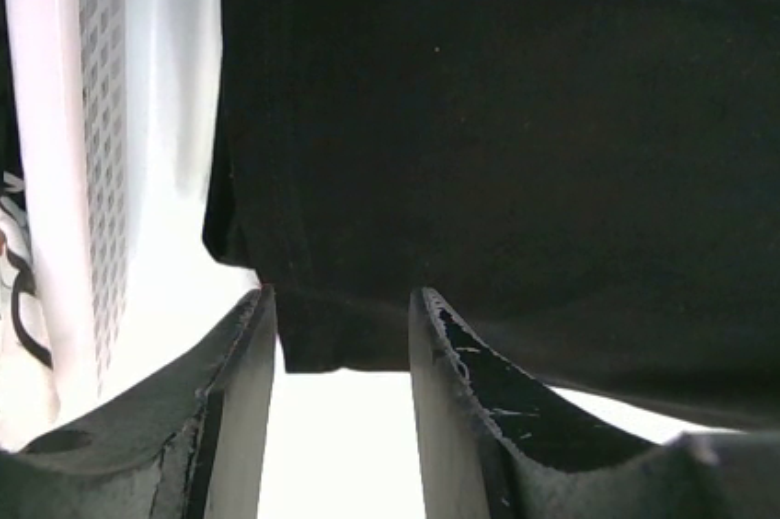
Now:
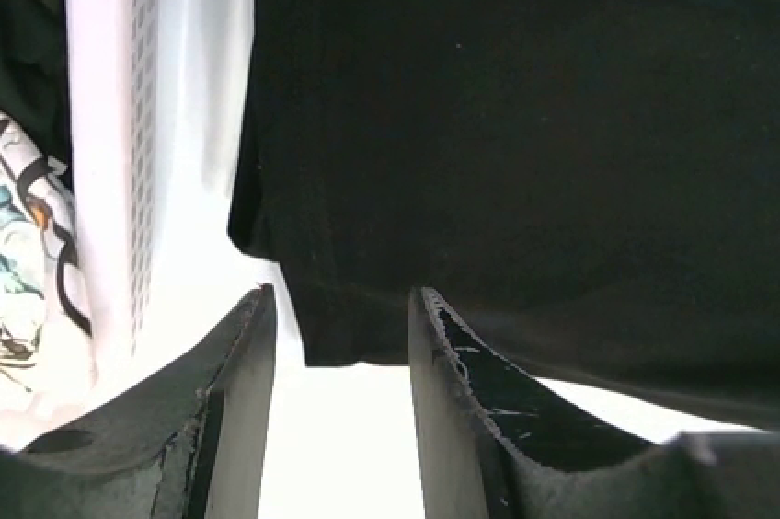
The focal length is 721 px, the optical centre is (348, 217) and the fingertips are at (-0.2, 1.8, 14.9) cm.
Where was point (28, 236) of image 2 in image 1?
out of view
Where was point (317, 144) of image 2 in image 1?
[293, 151]
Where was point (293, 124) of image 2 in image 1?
[267, 130]
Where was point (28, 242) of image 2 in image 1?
out of view
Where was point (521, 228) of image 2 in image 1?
[506, 236]
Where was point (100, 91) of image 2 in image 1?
[47, 113]
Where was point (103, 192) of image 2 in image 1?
[57, 217]
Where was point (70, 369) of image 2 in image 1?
[28, 401]
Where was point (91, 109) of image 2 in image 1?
[39, 132]
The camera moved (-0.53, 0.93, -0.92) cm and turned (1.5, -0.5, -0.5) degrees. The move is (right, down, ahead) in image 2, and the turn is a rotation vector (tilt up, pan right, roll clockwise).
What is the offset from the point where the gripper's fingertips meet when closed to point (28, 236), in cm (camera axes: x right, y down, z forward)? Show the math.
Same point in image 1: out of view, so can't triangulate
Depth ≈ 18.2 cm
Right of the camera = (x - centre x) * depth / focal length = (28 - 348) * 18.2 / 721 = -8.1 cm
Down from the camera = (y - centre y) * depth / focal length = (236 - 217) * 18.2 / 721 = 0.5 cm
Offset = (right, down, depth) - fingertips = (-8.1, 0.5, 18.2) - (-0.2, 1.8, 14.9) = (-7.9, -1.3, 3.3) cm
Between the fingers? no
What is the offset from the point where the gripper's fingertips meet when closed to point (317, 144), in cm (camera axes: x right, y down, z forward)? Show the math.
Same point in image 1: (293, 151)
Lens distortion: small
Without the rotation = (293, 151) rotated by (-1.5, 0.5, 0.5) degrees = (300, 170)
Disparity in y = 170 - 144 = 26 px
Pixels from centre = 170 - 217 = -47 px
Depth = (focal length * move down - pixels from centre * move ahead) / disparity = (721 * 0.93 - (-47) * (-0.92)) / 26 = (670.53 - 43.24) / 26 = 627.29 / 26 = 24.1 cm
Right of the camera = (x - centre x) * depth / focal length = (317 - 348) * 24.1 / 721 = -1.0 cm
Down from the camera = (y - centre y) * depth / focal length = (144 - 217) * 24.1 / 721 = -2.4 cm
Offset = (right, down, depth) - fingertips = (-1.0, -2.4, 24.1) - (-0.2, 1.8, 14.9) = (-0.8, -4.2, 9.2) cm
Between the fingers? no
